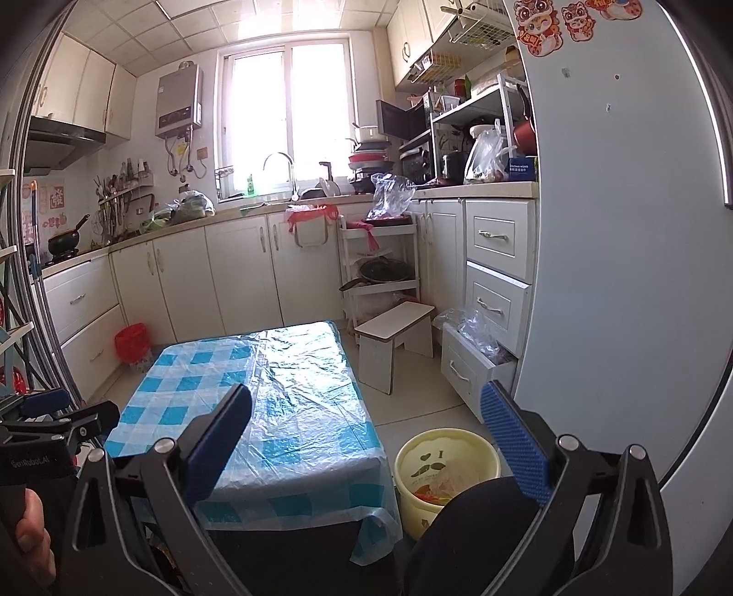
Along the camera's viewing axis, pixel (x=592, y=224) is 30 cm out.
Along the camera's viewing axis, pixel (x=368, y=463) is 32 cm out.
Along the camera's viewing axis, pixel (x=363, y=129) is 160 cm out.
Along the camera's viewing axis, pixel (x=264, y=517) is 30 cm out.
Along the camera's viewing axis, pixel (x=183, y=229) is 130 cm out.
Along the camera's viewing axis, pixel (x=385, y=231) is 127 cm out.
